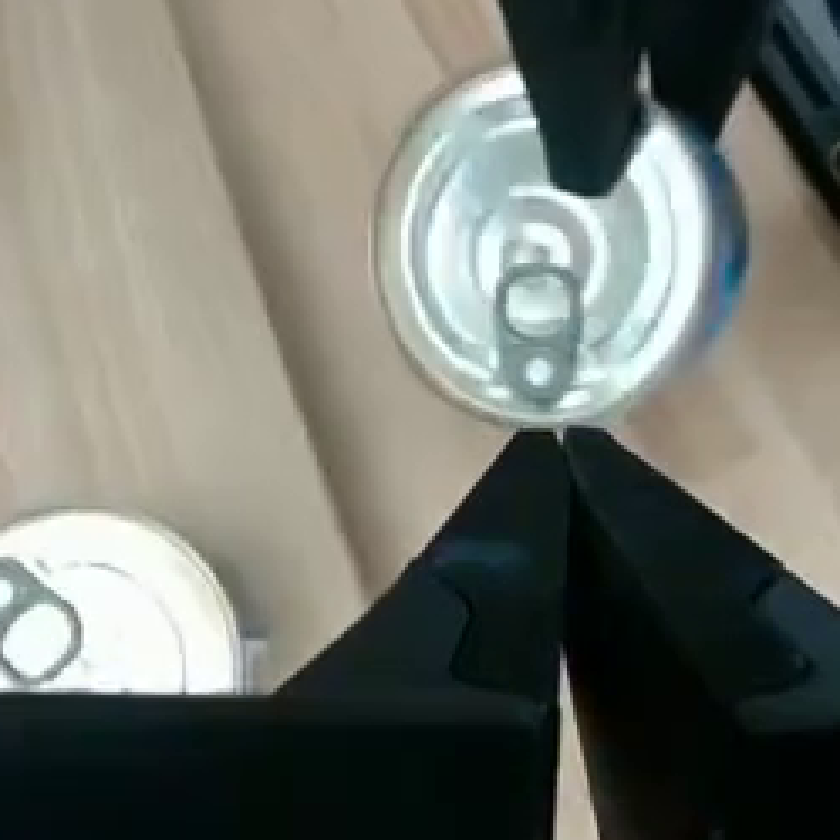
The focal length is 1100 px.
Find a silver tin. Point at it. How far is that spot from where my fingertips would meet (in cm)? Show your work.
Where the fingertips would meet: at (566, 478), depth ≈ 11.0 cm
Silver tin: at (558, 295), depth ≈ 24.4 cm
Forward = object depth − fingertip depth = 24.4 − 11.0 = 13.4 cm
Right of the fingertips ≈ 1.1 cm
Down from the fingertips ≈ -1.7 cm
Straight-line distance = √(forward² + right² + down²) = √(13.4² + 1.1² + (-1.7)²) = 13.6 cm
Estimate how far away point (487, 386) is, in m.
0.250
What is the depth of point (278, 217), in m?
0.376
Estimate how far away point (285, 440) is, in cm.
31.3
